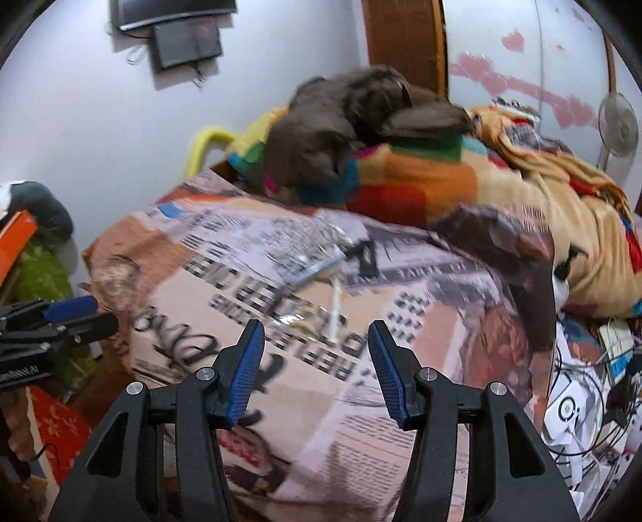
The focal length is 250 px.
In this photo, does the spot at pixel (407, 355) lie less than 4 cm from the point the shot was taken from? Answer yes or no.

No.

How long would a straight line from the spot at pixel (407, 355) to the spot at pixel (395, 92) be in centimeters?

56.0 cm.

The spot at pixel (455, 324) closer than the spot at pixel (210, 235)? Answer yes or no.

Yes.

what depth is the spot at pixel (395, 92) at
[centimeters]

42.8 cm.

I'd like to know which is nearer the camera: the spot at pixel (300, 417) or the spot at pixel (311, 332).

The spot at pixel (300, 417).

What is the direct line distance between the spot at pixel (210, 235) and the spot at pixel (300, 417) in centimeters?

37.7 cm.

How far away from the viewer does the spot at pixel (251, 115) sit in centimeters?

140.3 cm.

